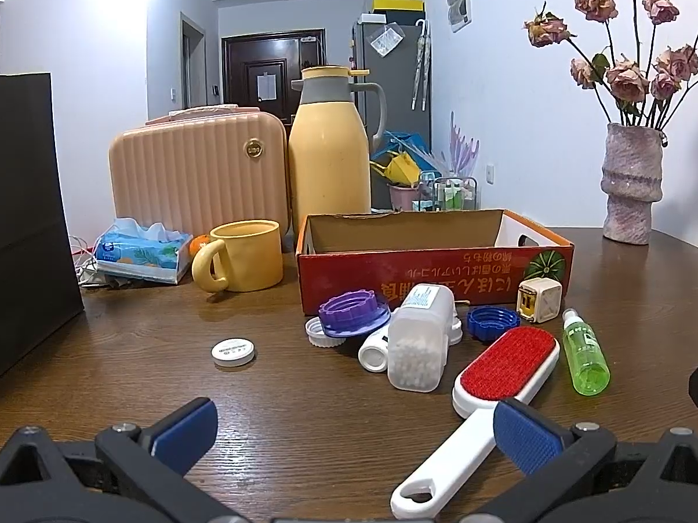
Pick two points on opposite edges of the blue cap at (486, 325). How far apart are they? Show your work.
Physical size ~ 5.1 cm
Endpoints: (467, 325), (519, 325)
Size in the image = 519 - 467 = 52 px
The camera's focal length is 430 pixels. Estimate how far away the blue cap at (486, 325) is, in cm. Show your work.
Depth = focal length * physical size / size in the image = 430 * 5.1 / 52 = 42.2 cm
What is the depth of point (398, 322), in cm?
32.4
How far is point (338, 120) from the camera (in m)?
0.666
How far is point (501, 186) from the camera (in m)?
1.938
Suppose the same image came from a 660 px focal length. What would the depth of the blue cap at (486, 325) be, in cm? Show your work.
Depth = focal length * physical size / size in the image = 660 * 5.1 / 52 = 64.7 cm
